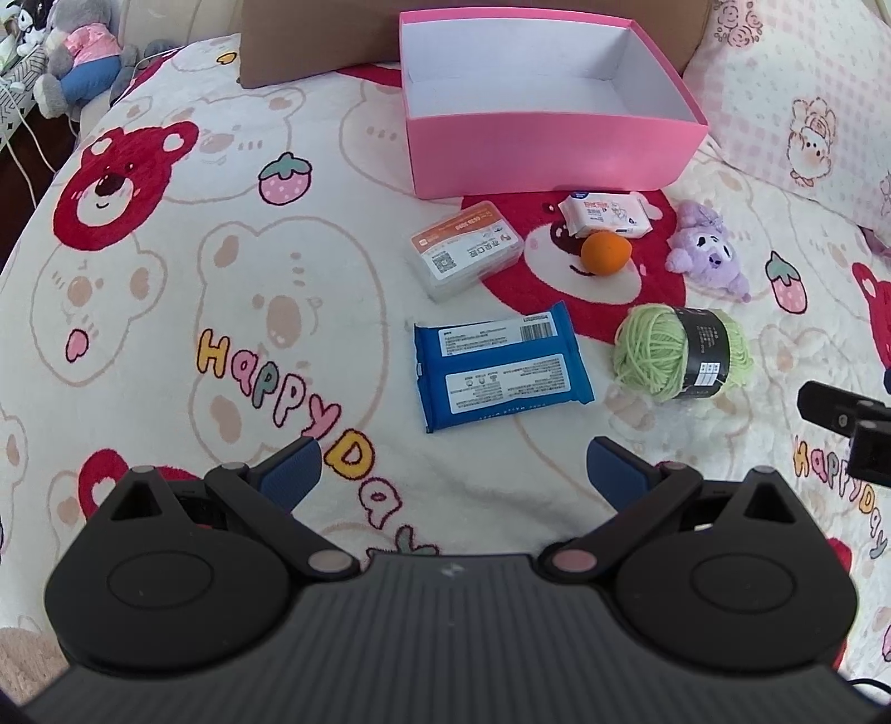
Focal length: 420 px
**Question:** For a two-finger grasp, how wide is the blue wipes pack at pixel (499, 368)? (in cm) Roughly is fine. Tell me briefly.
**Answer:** Approximately 7 cm.

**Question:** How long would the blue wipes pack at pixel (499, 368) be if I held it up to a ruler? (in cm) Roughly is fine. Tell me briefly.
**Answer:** Looks like 12 cm.

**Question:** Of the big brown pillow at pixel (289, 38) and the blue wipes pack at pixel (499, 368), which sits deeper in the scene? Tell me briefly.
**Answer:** The big brown pillow is deeper.

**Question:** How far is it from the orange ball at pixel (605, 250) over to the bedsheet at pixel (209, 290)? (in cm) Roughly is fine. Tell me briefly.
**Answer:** Around 36 cm.

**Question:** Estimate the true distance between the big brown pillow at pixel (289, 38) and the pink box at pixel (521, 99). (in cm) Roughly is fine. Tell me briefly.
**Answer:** Around 30 cm.

